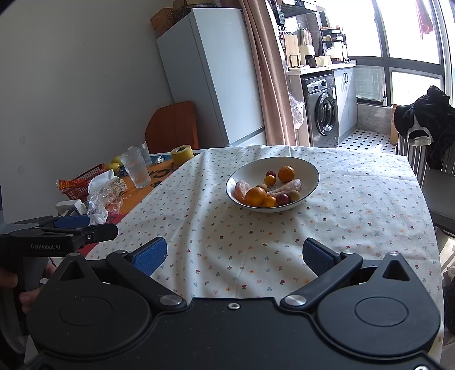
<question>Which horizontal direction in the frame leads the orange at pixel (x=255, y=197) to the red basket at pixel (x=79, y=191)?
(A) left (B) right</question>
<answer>(A) left</answer>
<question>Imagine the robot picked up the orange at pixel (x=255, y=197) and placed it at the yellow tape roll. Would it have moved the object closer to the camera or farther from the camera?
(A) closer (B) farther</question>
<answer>(B) farther</answer>
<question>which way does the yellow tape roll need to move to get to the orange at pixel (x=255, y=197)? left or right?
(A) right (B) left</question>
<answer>(A) right</answer>
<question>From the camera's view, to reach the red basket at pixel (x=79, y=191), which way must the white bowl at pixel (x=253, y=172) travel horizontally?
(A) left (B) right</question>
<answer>(A) left</answer>
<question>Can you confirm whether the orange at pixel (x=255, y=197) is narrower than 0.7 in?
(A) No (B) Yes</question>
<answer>(A) No</answer>
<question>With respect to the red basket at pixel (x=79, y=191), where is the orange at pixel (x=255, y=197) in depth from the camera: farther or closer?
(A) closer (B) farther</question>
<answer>(A) closer</answer>
